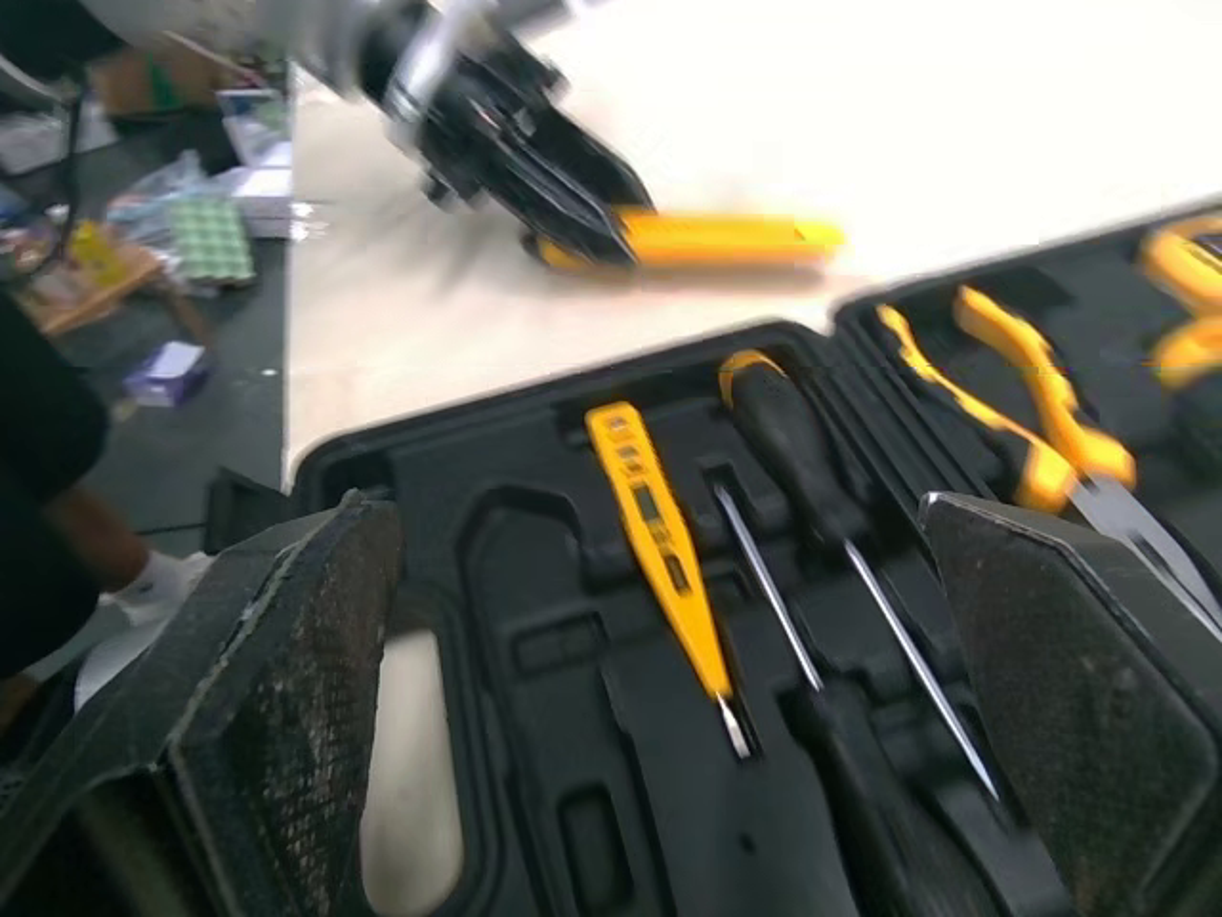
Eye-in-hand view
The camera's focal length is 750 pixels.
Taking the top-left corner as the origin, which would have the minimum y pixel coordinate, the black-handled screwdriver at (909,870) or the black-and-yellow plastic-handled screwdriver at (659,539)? the black-and-yellow plastic-handled screwdriver
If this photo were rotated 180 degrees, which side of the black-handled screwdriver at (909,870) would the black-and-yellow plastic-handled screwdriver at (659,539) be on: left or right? right
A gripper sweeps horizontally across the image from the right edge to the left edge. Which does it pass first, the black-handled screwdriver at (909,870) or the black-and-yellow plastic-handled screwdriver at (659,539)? the black-handled screwdriver
